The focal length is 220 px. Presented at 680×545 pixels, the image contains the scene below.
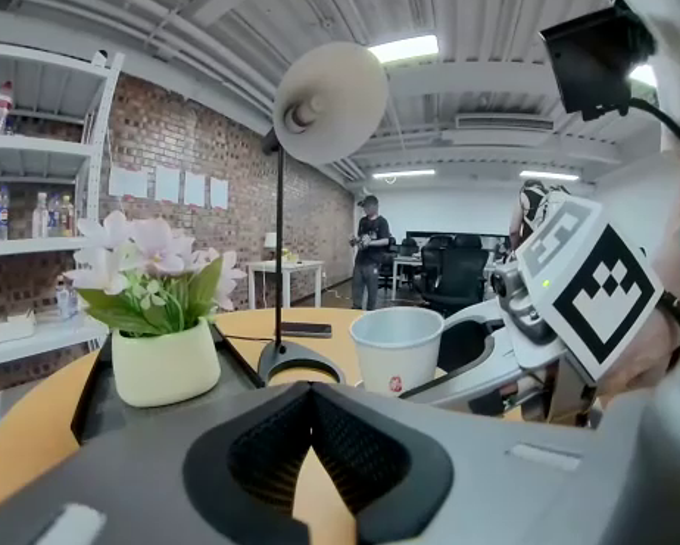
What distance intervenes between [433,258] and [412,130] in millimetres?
2106

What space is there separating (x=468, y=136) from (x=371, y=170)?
234.3 centimetres

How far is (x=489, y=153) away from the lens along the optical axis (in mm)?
3652

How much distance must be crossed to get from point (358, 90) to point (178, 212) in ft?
6.18

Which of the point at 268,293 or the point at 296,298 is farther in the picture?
the point at 296,298

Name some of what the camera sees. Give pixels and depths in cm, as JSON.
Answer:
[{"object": "cup", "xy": [396, 348], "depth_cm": 13.7}]

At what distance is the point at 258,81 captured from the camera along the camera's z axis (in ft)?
5.27

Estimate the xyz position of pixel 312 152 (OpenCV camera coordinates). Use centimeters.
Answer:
(-3.5, -17.0, 28.9)

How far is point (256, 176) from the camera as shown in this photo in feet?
7.75

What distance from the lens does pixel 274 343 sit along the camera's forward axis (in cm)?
43.4

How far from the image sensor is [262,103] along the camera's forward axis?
76.64 inches

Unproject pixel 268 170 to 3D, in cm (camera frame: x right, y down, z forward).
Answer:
(-87.7, -131.2, 256.2)

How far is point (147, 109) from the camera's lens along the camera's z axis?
3.569 ft

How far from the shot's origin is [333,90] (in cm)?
23.9

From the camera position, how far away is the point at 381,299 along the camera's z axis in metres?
4.02

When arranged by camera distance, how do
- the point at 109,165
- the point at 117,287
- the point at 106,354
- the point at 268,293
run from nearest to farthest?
1. the point at 117,287
2. the point at 106,354
3. the point at 109,165
4. the point at 268,293

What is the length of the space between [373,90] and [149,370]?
0.40m

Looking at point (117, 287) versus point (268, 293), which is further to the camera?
point (268, 293)
